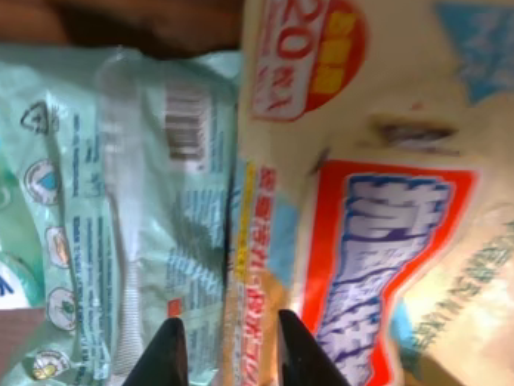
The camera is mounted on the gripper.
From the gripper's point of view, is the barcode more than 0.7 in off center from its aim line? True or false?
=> true
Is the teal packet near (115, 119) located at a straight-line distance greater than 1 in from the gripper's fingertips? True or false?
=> true
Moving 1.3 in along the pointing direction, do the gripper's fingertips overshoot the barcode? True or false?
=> false
